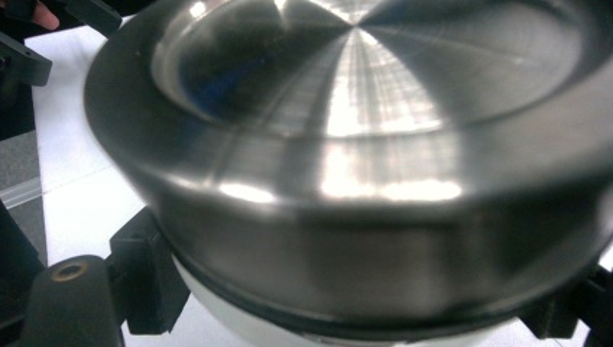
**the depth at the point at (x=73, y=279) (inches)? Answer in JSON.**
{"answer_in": 2.4}

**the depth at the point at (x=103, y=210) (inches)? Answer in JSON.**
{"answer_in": 8.0}

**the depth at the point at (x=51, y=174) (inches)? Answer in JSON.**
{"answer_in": 8.8}

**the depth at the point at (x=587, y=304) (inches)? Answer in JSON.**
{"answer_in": 2.7}

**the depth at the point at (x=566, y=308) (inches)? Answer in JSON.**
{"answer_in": 2.8}

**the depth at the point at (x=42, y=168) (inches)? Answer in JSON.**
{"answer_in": 9.0}

